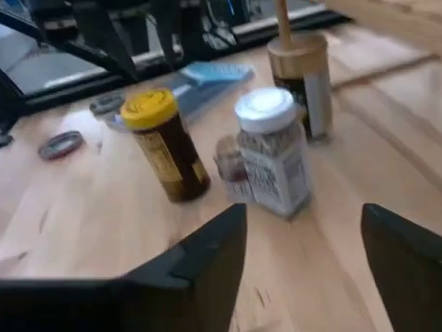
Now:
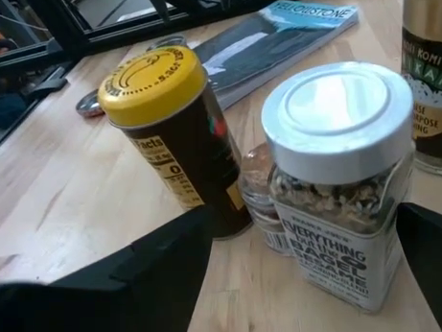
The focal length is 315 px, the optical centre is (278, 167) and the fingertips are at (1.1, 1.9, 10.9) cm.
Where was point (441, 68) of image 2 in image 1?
[291, 89]
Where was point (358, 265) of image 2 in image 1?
[273, 179]
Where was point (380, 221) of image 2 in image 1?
[280, 149]
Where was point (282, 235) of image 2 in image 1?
[236, 186]
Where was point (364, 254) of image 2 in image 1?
[273, 170]
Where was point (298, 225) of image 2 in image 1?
[249, 160]
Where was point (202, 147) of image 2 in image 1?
[180, 139]
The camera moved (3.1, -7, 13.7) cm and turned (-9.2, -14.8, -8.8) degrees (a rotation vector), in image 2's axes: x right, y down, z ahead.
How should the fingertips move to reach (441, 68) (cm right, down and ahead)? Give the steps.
In image 1: (291, 89)
Lens distortion: small
Without the rotation = (291, 89) rotated by (9.2, 14.8, 8.8) degrees = (396, 37)
Shift in x = 396 - 441 = -45 px
Pixels from centre = 396 - 278 = 118 px
Depth = (focal length · move right - pixels from centre · move ahead) / shift = (315 · 3.1 - 118 · 13.7) / (-45) = (976.5 - 1616.6) / (-45) = -640.1 / (-45) = 14.2 cm
Right of the camera = (x - centre x) · depth / focal length = (441 - 278) · 14.2 / 315 = 7.3 cm
Down from the camera = (y - centre y) · depth / focal length = (68 - 167) · 14.2 / 315 = -4.5 cm
Offset = (right, down, depth) - fingertips = (7.3, -4.5, 14.2) - (1.1, 1.9, 10.9) = (6.2, -6.4, 3.3) cm
Would closing now pinch that exact spot? no
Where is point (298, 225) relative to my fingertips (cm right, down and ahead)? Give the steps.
In image 1: (249, 160)
Lens distortion: small
Without the rotation = (249, 160) rotated by (9.2, 14.8, 8.8) degrees = (336, 110)
Shift in y = 110 - 225 = -115 px
Pixels from centre = 110 - 167 = -57 px
Depth = (focal length · move down - pixels from centre · move ahead) / shift = (315 · (-7) - (-57) · 13.7) / (-115) = (-2205 - (-780.9)) / (-115) = -1424.1 / (-115) = 12.4 cm
Right of the camera = (x - centre x) · depth / focal length = (298 - 278) · 12.4 / 315 = 0.8 cm
Down from the camera = (y - centre y) · depth / focal length = (225 - 167) · 12.4 / 315 = 2.3 cm
Offset = (right, down, depth) - fingertips = (0.8, 2.3, 12.4) - (1.1, 1.9, 10.9) = (-0.3, 0.4, 1.5) cm
Would closing now pinch that exact spot? maybe
